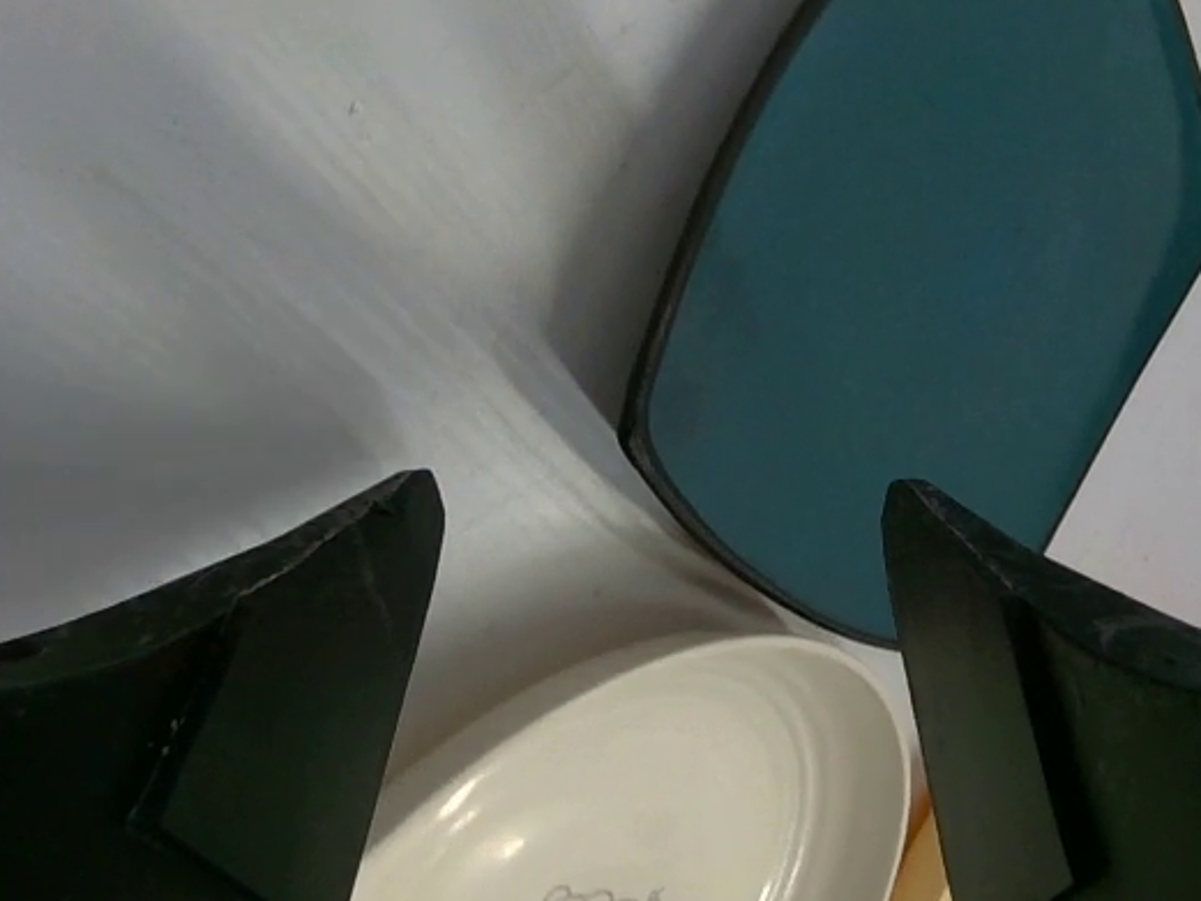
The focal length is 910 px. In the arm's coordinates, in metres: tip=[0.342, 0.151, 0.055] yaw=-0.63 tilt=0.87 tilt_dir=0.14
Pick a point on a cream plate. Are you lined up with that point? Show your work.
Cream plate: at (699, 789)
Where the gripper would land, going straight down: (538, 434)
Error right in the image: about 0.041 m
Error up in the image: about -0.110 m
Image right, in the arm's axes = (cos(yaw), sin(yaw)) = (cos(-0.63), sin(-0.63)) = (0.808, -0.589)
Image up, in the arm's axes = (-sin(yaw), cos(yaw)) = (0.589, 0.808)
Move = error right * image right + error up * image up = 0.041 * (0.808, -0.589) + (-0.110) * (0.589, 0.808) = (-0.032, -0.113) m
Target = tip + move = (0.342, 0.151) + (-0.032, -0.113) = (0.310, 0.038) m
Distance to move = sqrt((-0.032)^2 + (-0.113)^2) = 0.117 m
Lined up (within 0.02 m)? 0.117 >= 0.02, so no
